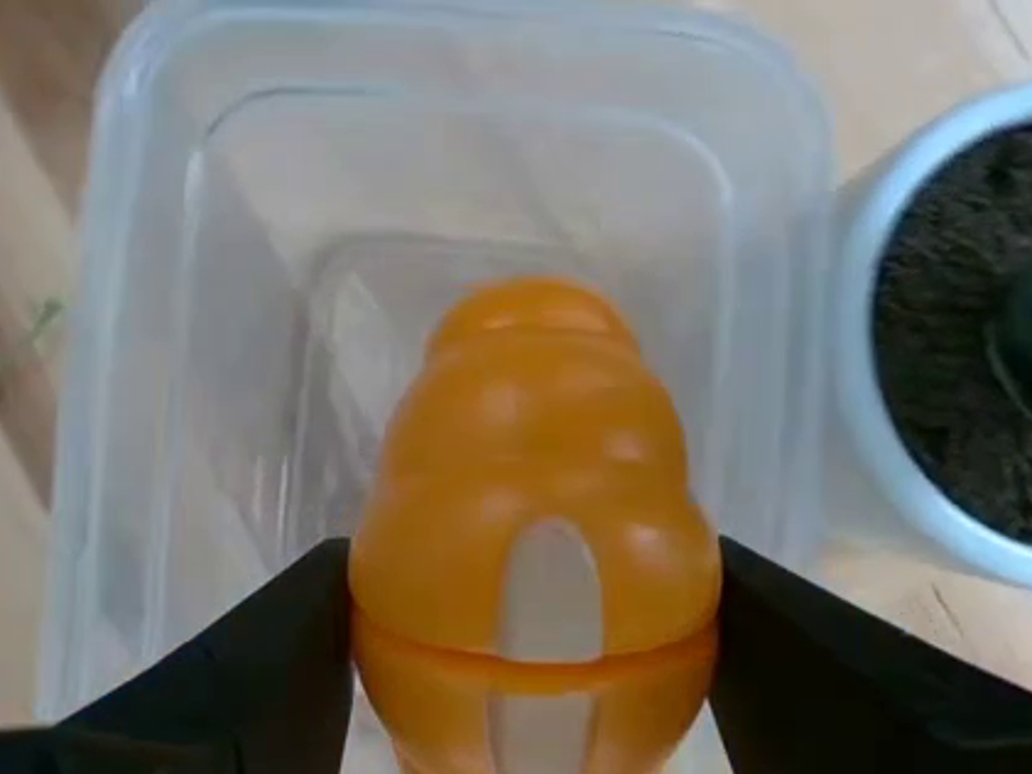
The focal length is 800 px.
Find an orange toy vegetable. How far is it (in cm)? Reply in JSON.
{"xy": [533, 547], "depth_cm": 7.9}
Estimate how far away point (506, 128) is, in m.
0.21
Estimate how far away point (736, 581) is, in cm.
9.0
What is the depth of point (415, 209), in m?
0.21
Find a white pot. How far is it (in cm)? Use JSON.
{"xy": [893, 513], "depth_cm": 14.9}
